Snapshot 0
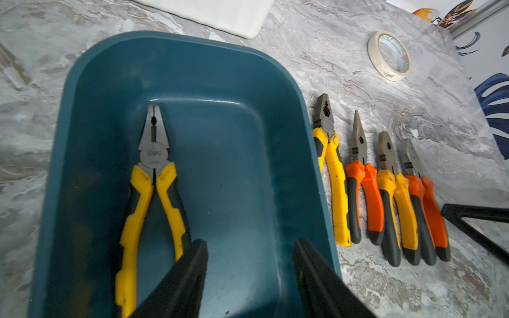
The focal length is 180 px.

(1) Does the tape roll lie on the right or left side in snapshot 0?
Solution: right
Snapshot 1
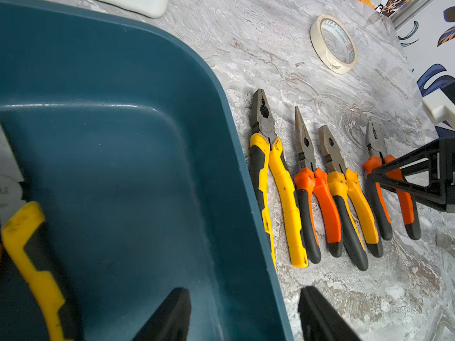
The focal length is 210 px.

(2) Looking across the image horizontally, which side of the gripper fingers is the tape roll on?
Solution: right
